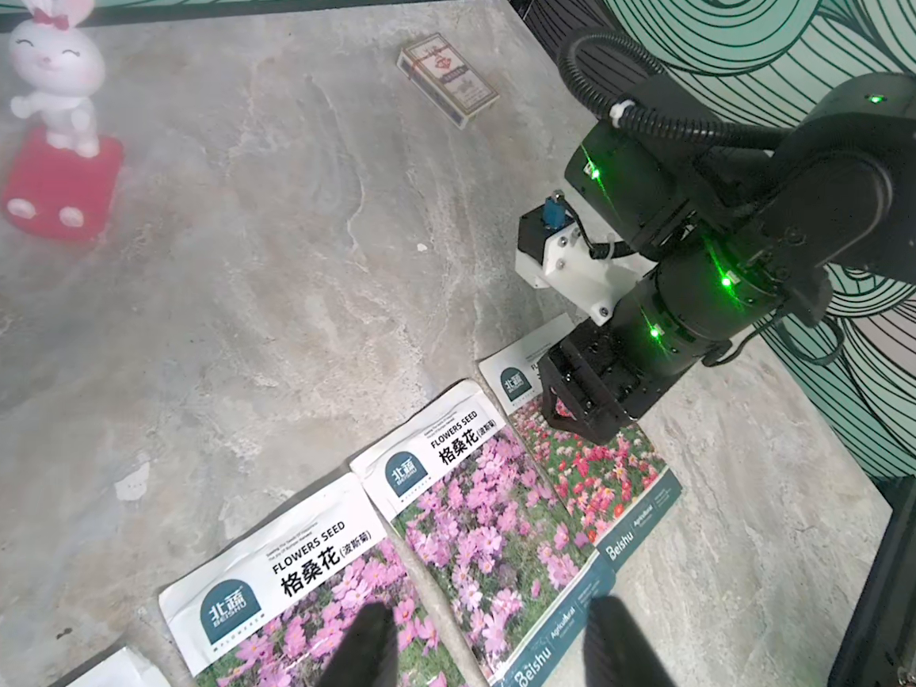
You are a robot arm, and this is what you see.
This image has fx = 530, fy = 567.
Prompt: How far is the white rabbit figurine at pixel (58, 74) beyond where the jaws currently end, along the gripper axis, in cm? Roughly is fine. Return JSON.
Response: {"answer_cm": 25}

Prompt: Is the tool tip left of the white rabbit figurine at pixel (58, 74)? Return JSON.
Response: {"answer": false}

